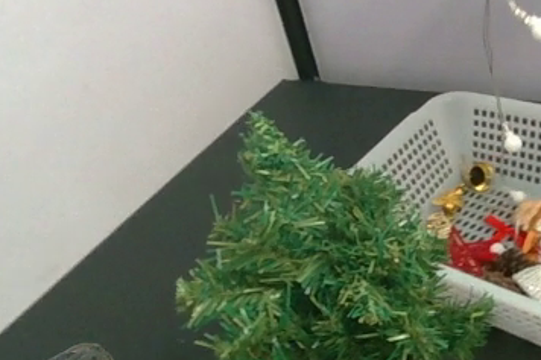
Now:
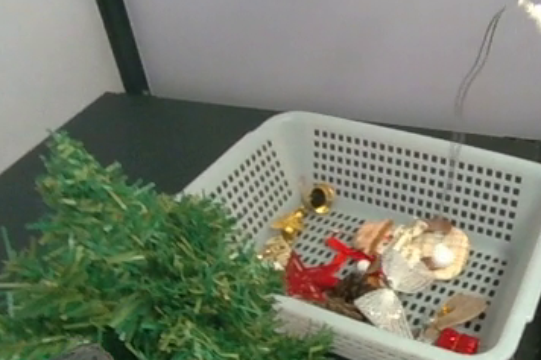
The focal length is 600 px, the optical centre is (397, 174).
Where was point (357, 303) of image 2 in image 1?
[516, 277]
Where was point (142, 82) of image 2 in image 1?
[313, 69]
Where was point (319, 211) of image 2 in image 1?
[479, 189]
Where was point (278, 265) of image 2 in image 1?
[441, 236]
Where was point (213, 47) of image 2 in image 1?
[377, 34]
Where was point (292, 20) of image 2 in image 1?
[451, 3]
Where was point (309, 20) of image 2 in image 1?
[468, 2]
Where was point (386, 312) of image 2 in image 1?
out of view
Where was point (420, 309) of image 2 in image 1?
out of view
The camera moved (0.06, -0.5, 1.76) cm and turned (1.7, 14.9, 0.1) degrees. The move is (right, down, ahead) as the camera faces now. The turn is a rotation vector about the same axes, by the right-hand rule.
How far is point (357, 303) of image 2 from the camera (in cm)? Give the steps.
Match in image 1: (516, 277)
Lens distortion: small
With the camera's turn undone = (516, 277) rotated by (-1.7, -14.9, -0.1) degrees = (359, 294)
Parallax in y = 294 - 303 = -9 px, too small to triangulate
Estimated depth ≈ 55.5 cm
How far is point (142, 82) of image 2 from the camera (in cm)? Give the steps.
Match in image 1: (313, 69)
Lens distortion: small
With the camera's turn undone = (313, 69) rotated by (-1.7, -14.9, -0.1) degrees = (145, 81)
Parallax in x = 145 - 142 = 3 px, too small to triangulate
Estimated depth ≈ 103.1 cm
